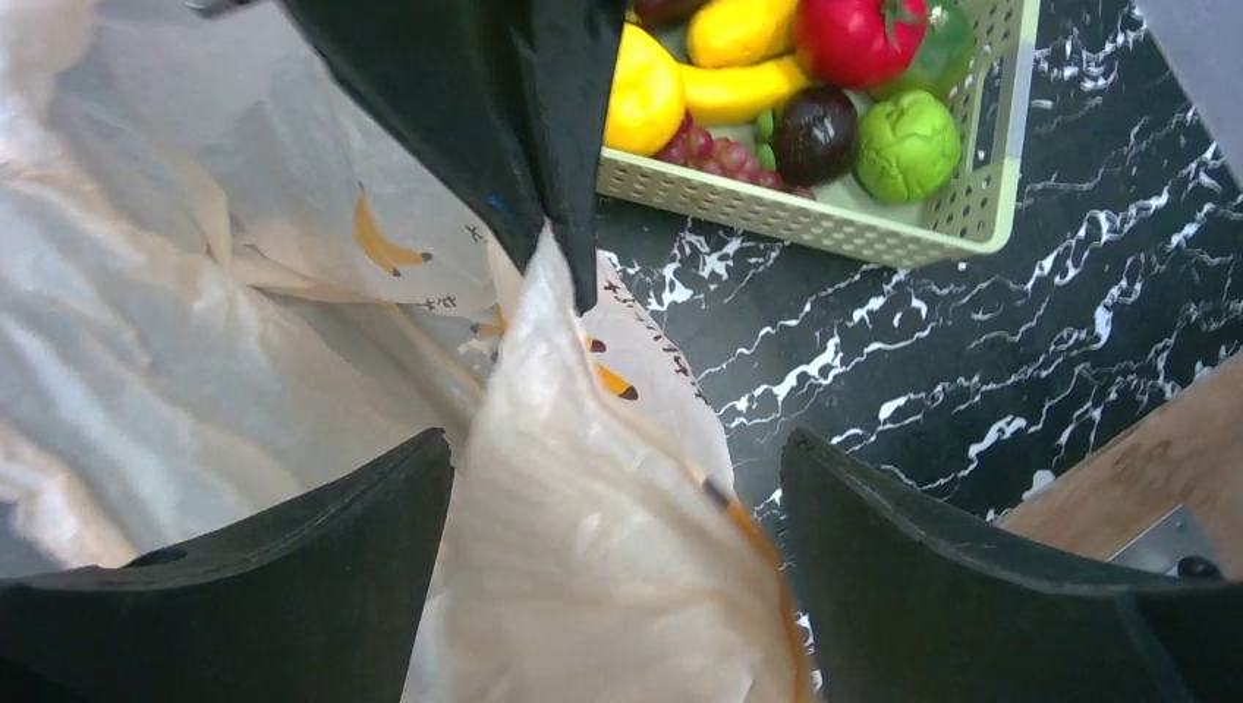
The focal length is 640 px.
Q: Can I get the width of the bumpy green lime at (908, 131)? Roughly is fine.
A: About 6 cm.
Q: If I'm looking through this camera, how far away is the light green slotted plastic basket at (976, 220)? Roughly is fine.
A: About 40 cm.
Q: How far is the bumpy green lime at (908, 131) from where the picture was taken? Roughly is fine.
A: About 40 cm.
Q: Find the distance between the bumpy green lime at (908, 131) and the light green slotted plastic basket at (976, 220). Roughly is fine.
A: About 7 cm.
